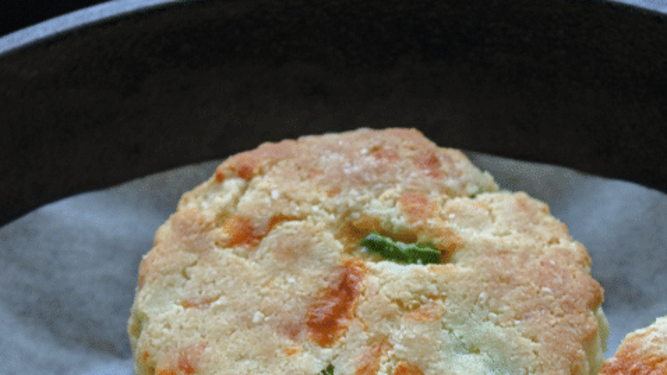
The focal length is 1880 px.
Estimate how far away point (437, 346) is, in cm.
29.4
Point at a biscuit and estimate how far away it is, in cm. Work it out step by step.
Position in the image: (360, 333)
Edge pixels: (130, 333), (603, 333)
Size in pixels = 603 − 130 = 473 px
True size ≈ 7.5 cm
Distance from the camera = focal length × true size ÷ size in pixels = 1880 × 7.5 ÷ 473 = 29.8 cm
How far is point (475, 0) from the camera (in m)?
0.34
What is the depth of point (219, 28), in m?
0.34
